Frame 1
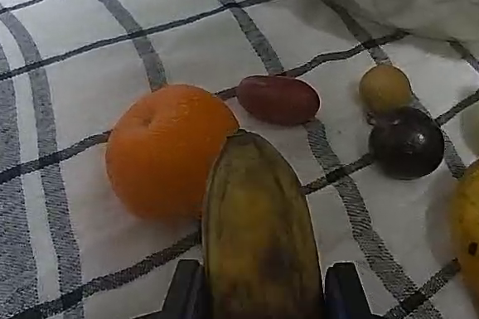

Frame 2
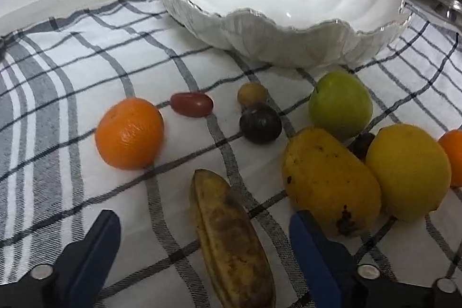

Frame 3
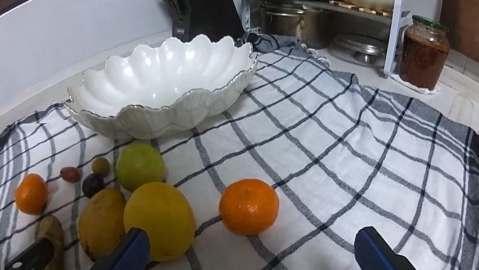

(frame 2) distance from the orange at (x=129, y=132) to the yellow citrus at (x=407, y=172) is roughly 0.162 metres
